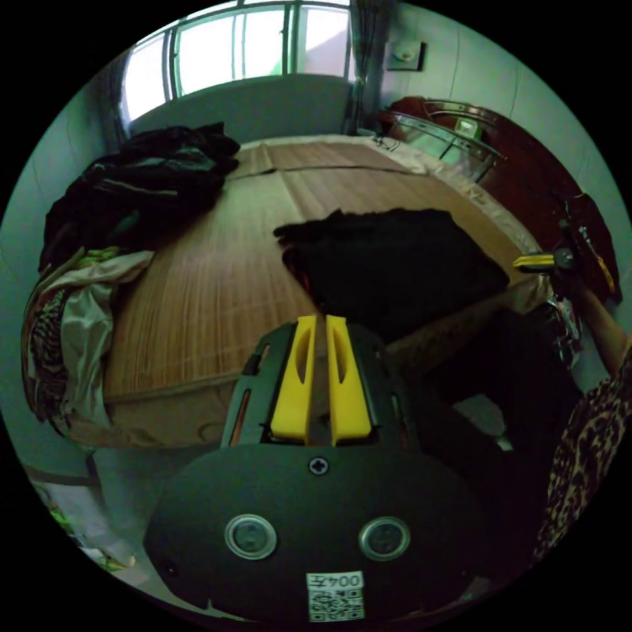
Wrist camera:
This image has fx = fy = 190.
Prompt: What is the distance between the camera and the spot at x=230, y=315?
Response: 26.3 cm

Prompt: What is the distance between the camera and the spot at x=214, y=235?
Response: 35.9 cm

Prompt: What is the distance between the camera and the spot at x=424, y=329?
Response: 26.9 cm

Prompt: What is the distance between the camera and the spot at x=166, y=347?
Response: 23.0 cm

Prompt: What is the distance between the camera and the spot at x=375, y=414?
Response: 6.6 cm

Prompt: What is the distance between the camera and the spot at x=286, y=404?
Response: 7.0 cm

